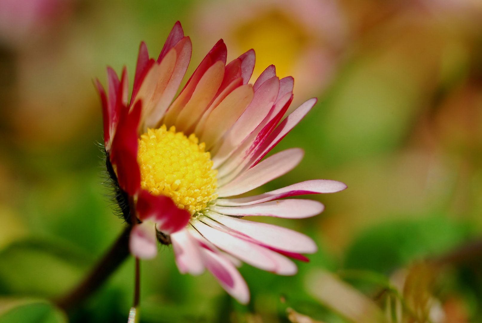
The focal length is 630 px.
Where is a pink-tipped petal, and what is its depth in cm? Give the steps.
Position in the image: (287, 192)
Opposite edges: (216, 203), (345, 184)
Size in the image = √((345 - 216)² + (203 - 184)²) = 130 px
Real size ≈ 1.0 cm
Distance = focal length × real size / size in the image = 630 × 1.0 / 130 = 4.8 cm
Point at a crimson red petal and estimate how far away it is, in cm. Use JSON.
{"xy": [127, 149], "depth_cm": 4.4}
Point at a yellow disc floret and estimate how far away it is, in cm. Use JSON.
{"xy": [177, 168], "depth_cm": 5.4}
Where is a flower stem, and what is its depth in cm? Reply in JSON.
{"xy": [98, 273], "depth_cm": 5.5}
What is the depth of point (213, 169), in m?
0.059
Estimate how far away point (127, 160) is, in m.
0.044
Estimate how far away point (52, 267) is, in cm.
6.6
